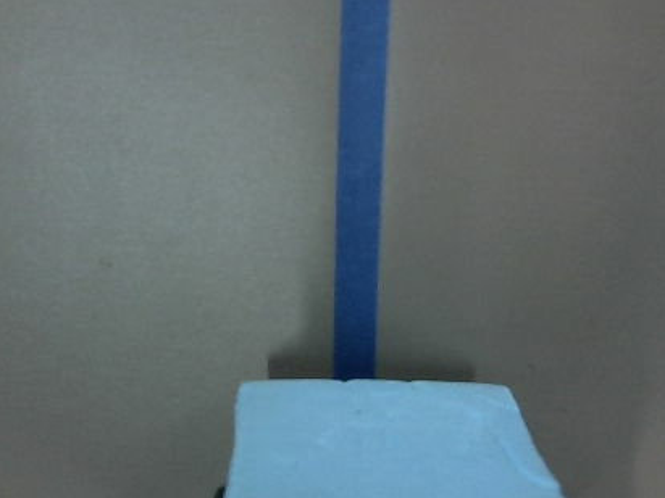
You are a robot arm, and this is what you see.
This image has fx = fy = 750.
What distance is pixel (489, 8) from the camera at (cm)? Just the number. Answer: 15.5
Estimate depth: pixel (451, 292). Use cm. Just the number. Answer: 17.4
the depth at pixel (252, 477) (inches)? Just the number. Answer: 5.3
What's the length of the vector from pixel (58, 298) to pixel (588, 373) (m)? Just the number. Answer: 0.128
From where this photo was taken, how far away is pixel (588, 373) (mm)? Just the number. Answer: 177
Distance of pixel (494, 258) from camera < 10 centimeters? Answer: No.
